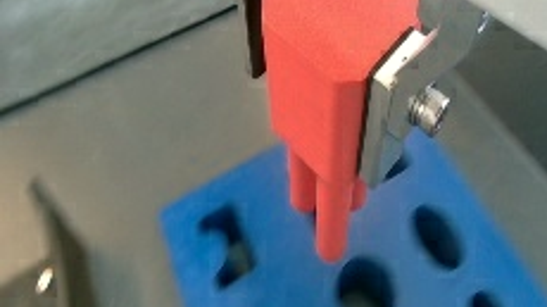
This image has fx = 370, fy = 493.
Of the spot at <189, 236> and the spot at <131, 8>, the spot at <131, 8> is lower.
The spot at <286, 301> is 50 mm above the table.
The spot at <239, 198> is 50 mm above the table.
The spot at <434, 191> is 49 mm above the table.
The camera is 298 mm above the table.
